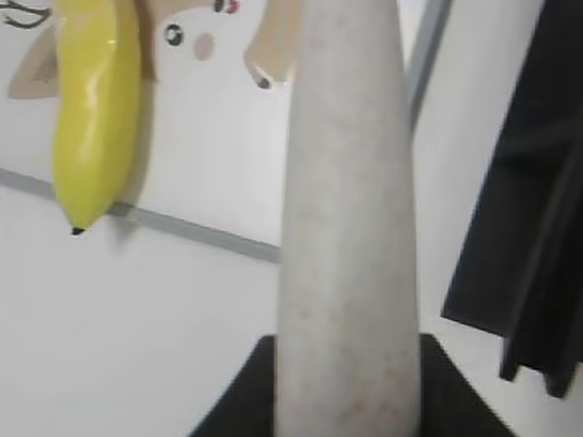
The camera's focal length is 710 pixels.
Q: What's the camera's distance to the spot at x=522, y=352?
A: 21.1 centimetres
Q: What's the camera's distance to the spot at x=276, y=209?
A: 34.2 centimetres
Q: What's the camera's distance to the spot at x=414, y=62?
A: 32.2 centimetres
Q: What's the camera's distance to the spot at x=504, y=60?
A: 31.5 centimetres
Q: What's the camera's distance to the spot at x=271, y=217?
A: 34.3 centimetres
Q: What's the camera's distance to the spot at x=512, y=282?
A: 30.8 centimetres
